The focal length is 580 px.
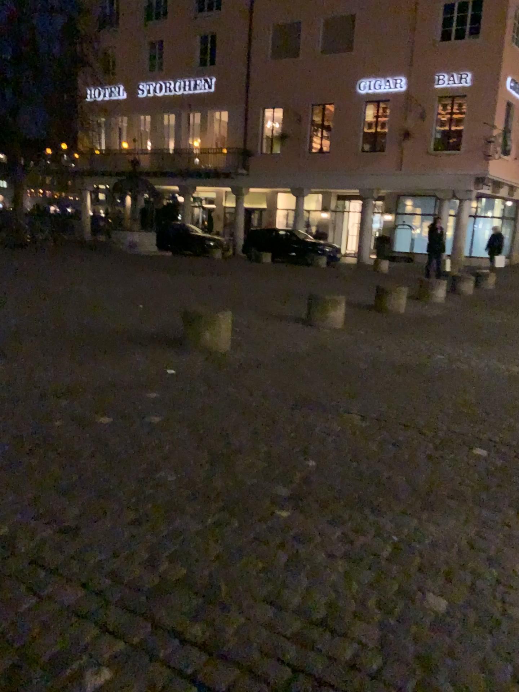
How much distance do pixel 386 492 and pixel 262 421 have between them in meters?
1.18

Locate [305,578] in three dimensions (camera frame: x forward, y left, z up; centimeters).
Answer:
(209, -17, -87)

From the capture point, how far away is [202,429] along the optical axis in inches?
142

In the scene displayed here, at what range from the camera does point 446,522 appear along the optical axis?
2553 millimetres

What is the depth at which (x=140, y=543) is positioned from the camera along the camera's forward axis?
89.6 inches

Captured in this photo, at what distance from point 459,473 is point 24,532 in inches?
85.3

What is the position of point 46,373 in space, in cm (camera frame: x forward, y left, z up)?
(470, 173, -28)

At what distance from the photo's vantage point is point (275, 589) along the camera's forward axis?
6.63 feet

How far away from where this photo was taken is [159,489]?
9.03ft

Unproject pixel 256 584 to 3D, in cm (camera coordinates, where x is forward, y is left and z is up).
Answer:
(205, 1, -87)

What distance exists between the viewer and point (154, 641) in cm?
174

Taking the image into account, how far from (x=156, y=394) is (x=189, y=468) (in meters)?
1.38

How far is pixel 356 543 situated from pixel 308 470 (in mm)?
725

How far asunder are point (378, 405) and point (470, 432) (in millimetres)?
706

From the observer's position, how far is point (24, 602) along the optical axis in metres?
1.89

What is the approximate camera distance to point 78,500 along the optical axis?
8.59ft

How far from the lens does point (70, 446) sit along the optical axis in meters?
3.25

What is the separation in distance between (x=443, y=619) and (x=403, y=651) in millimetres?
237
